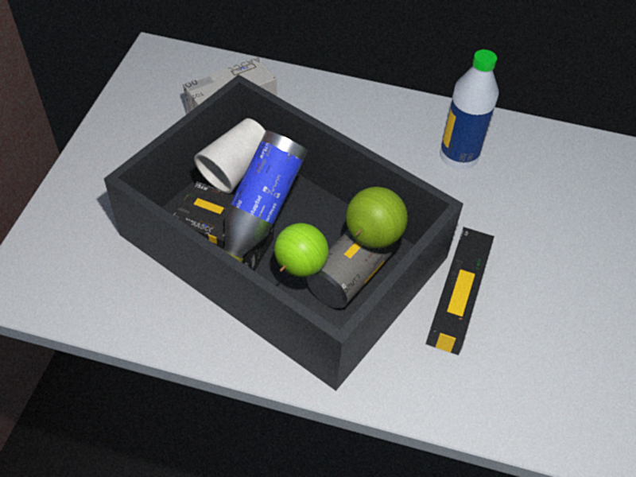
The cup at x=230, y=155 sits 987 millimeters from the camera.
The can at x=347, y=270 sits 965 millimeters from the camera.
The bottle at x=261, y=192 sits 936 millimeters from the camera.
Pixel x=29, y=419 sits 1808 millimeters from the camera.
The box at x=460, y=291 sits 987 millimeters from the camera.
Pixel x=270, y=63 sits 1295 millimeters from the camera.
